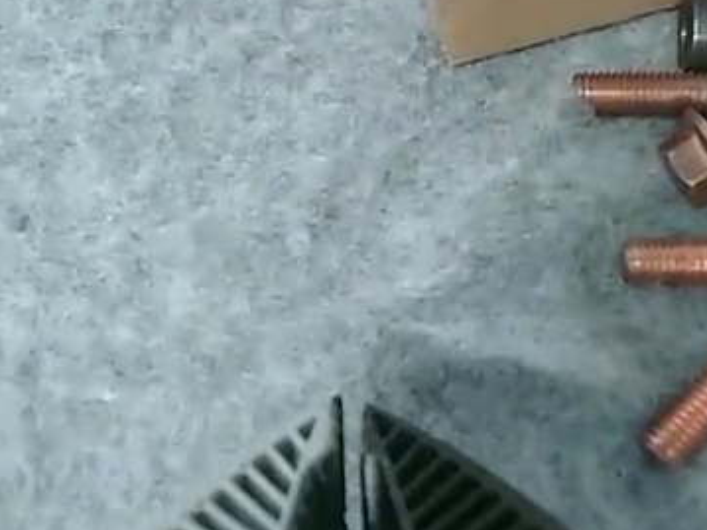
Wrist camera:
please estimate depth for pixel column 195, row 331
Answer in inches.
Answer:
6.9 in
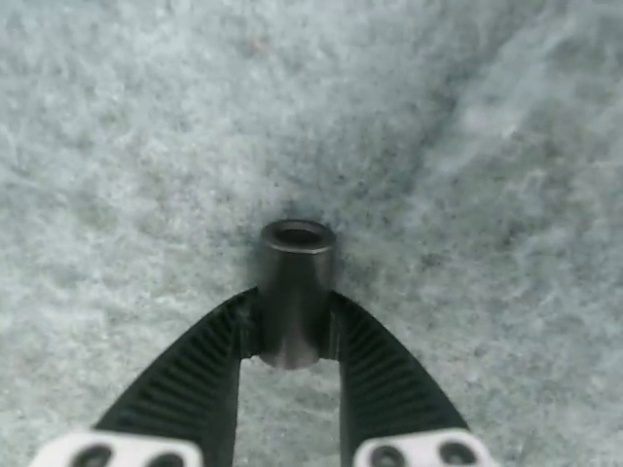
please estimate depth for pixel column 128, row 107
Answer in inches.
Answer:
4.0 in
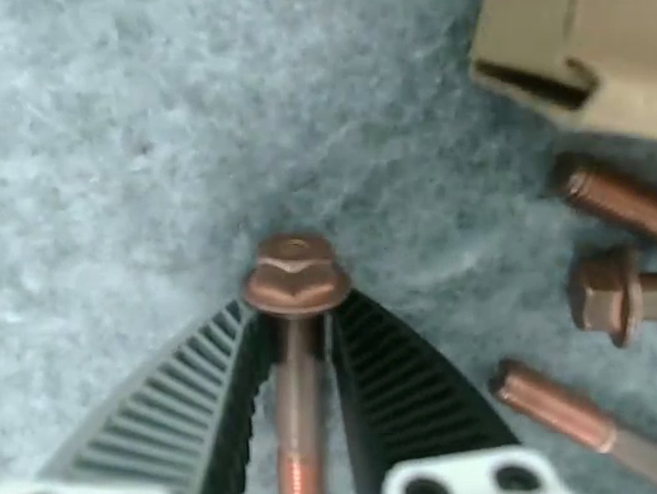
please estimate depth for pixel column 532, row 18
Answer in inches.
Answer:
3.1 in
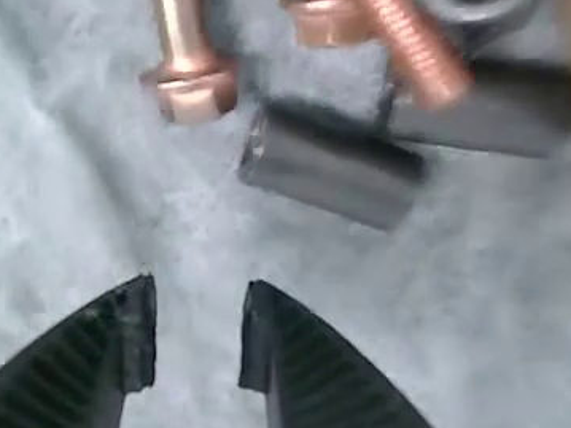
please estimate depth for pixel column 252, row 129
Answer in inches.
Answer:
6.0 in
